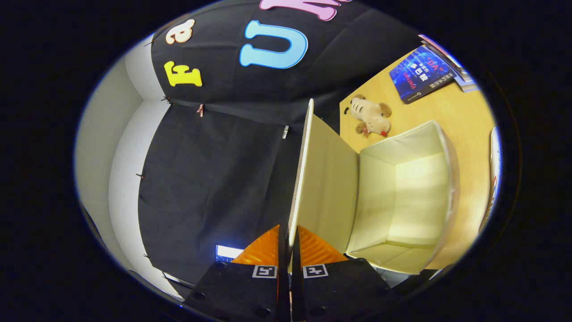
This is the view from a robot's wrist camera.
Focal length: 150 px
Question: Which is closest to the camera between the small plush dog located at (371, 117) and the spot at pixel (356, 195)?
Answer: The spot at pixel (356, 195)

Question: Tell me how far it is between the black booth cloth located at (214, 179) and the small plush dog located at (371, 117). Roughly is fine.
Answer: 938 mm

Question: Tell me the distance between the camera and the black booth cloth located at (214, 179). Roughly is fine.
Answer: 868 mm

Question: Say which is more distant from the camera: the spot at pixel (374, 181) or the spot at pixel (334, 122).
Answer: The spot at pixel (334, 122)

